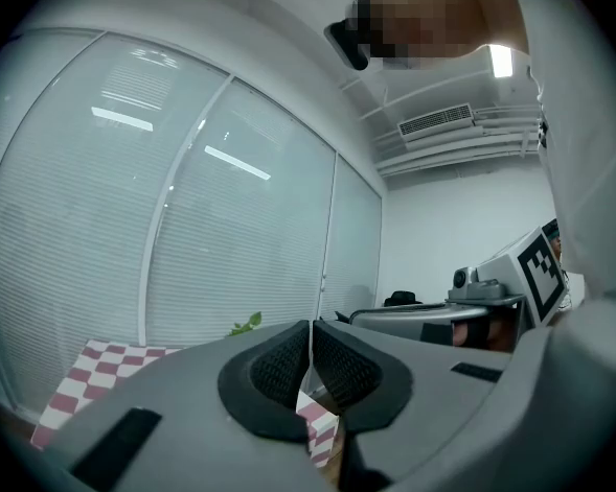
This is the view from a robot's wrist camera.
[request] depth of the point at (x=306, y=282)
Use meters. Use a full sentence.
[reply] From the viewpoint of this photo, the point at (x=306, y=282) is 1.095 meters away.
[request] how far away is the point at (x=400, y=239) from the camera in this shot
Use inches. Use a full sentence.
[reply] In camera coordinates, the point at (x=400, y=239) has a depth of 76.8 inches.
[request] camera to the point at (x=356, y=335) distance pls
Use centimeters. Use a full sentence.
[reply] Along the camera's viewing axis, the point at (x=356, y=335) is 8.3 centimeters out.
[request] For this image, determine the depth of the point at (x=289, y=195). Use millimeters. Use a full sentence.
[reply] The point at (x=289, y=195) sits 1018 millimeters from the camera.
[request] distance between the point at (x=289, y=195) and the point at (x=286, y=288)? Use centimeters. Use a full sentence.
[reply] In the real scene, the point at (x=289, y=195) and the point at (x=286, y=288) are separated by 61.1 centimeters, point to point.
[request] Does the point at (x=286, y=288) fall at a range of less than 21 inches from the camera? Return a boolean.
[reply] False
